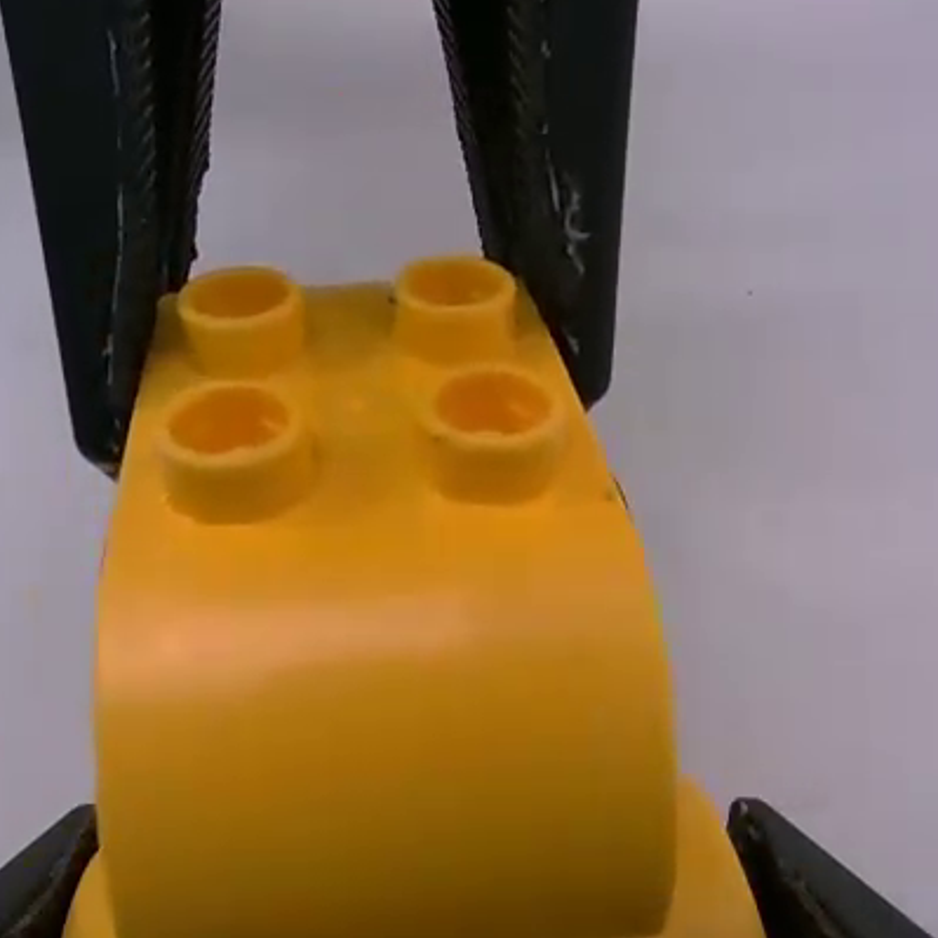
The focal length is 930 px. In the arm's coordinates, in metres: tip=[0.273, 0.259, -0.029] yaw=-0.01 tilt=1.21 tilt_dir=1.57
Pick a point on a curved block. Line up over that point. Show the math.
Curved block: at (384, 725)
Where the gripper would land: (428, 859)
Error right in the image ~ -0.001 m
Error up in the image ~ -0.012 m (measured in the arm's xy plane; from this camera angle, the point appears above the landing spot)
Image right, in the arm's axes = (cos(yaw), sin(yaw)) = (cos(-0.01), sin(-0.01)) = (1.000, -0.010)
Image up, in the arm's axes = (-sin(yaw), cos(yaw)) = (0.010, 1.000)
Move = error right * image right + error up * image up = -0.001 * (1.000, -0.010) + (-0.012) * (0.010, 1.000) = (-0.001, -0.012) m
Target = tip + move = (0.273, 0.259) + (-0.001, -0.012) = (0.272, 0.247) m
Length of the move = sqrt((-0.001)**2 + (-0.012)**2) = 0.012 m
Lined up to begin with (within 0.02 m)? 0.012 < 0.02, so yes
